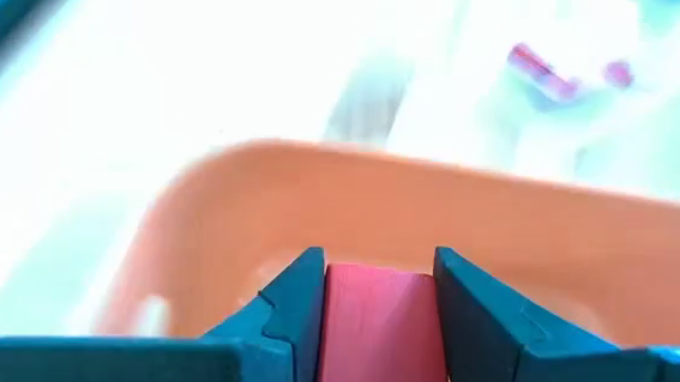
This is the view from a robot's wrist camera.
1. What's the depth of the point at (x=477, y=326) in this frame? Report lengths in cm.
7.3 cm or so.
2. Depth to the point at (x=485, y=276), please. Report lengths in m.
Roughly 0.085 m from the viewpoint.
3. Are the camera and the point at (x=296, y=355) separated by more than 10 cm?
no
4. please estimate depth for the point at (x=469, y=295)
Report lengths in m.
Roughly 0.076 m.
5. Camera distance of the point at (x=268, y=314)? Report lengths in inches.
Roughly 2.6 in from the viewpoint.
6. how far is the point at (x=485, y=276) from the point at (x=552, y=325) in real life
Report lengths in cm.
That's roughly 2.2 cm.
